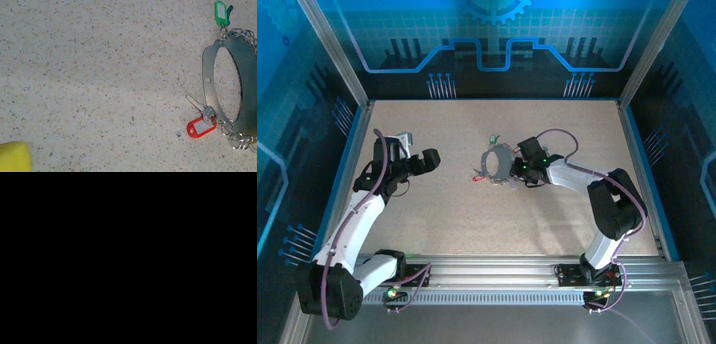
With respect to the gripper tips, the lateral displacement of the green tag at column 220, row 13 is 109 millimeters right.
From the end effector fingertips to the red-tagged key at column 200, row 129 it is 250 millimeters.
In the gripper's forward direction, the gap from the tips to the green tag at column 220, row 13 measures 337 millimeters.
